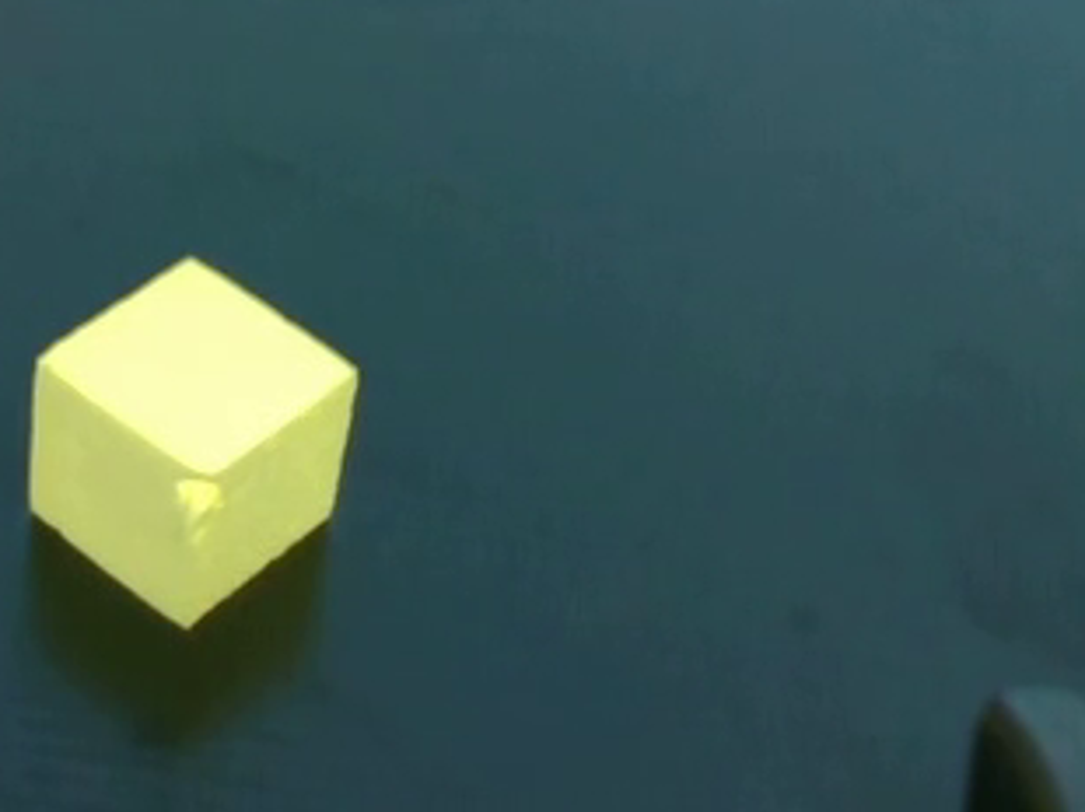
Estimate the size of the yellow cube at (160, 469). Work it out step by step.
Physical span ≈ 5.2 cm
Edge pixels: (92, 561), (279, 312)
Span in the image = √((279 - 92)² + (561 - 312)²) = 311 px
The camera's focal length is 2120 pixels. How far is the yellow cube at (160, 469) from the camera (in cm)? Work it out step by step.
Distance from the camera = focal length × physical span / span in the image = 2120 × 5.2 / 311 = 35.4 cm
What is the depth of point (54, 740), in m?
0.328
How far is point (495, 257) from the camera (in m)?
0.432
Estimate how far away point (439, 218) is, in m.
0.438
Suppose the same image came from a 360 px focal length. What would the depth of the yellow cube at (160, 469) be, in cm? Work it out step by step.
Distance from the camera = focal length × physical span / span in the image = 360 × 5.2 / 311 = 6.0 cm
